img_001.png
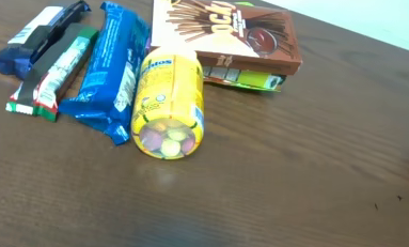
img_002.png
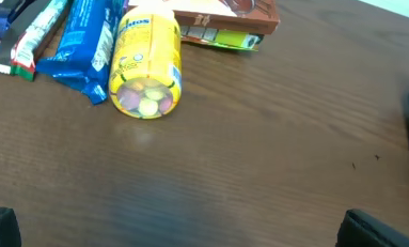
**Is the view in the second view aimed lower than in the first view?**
yes

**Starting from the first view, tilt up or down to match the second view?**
down

